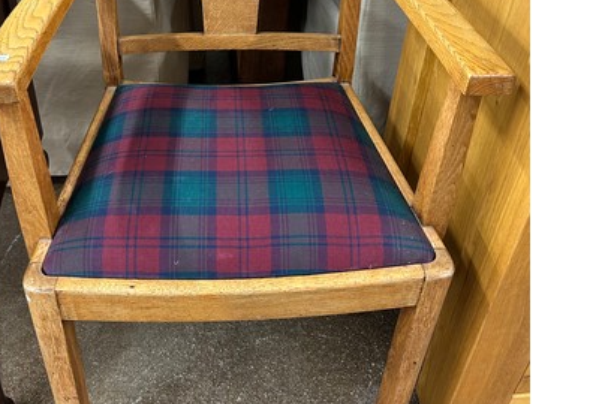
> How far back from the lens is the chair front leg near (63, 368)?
Depth: 1.38 meters.
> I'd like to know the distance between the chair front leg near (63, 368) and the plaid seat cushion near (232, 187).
About 0.35 meters apart.
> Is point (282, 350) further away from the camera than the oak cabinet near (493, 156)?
Yes
